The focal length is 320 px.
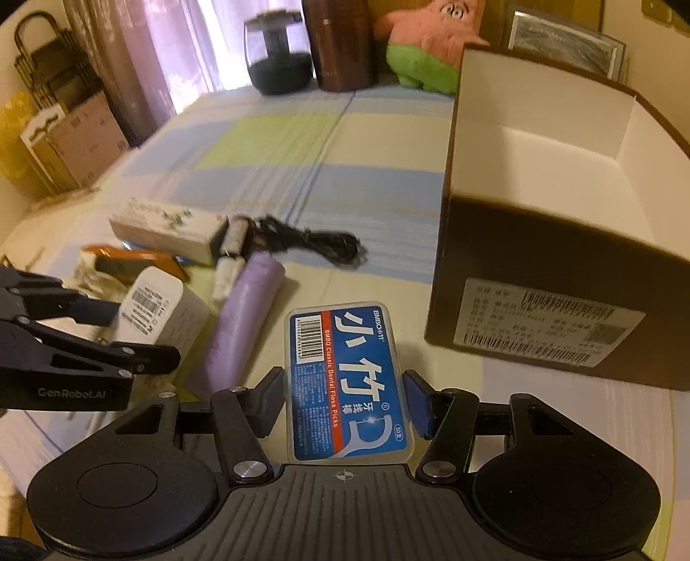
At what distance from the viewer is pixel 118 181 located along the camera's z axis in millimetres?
414

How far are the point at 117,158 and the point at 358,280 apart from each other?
176.3 centimetres

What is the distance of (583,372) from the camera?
16.7cm

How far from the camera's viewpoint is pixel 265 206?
0.312 metres

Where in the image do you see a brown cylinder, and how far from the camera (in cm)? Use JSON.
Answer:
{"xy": [340, 43], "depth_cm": 40.1}

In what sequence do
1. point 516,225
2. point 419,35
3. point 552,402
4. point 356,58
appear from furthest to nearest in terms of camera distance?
1. point 356,58
2. point 419,35
3. point 552,402
4. point 516,225

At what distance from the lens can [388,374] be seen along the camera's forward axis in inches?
5.04

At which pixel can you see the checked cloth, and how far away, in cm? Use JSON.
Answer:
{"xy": [268, 143], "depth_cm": 39.2}

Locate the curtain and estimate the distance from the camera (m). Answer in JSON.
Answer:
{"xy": [142, 56], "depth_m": 1.147}

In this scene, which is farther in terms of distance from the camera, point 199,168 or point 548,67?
point 199,168

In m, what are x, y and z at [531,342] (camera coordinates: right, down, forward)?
(0.106, 0.024, 0.160)

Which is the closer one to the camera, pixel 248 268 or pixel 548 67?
pixel 248 268

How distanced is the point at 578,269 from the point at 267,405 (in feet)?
0.436

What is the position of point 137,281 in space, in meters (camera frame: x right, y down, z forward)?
(-0.152, -0.014, 0.203)

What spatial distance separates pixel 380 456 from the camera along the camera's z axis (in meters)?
0.108

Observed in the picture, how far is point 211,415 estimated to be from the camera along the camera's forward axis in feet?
0.275

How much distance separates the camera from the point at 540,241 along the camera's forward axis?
0.106 meters

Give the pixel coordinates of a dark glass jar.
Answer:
[280, 60]

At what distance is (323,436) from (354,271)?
0.153m

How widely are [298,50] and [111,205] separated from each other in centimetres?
41.8

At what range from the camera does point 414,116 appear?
0.390m
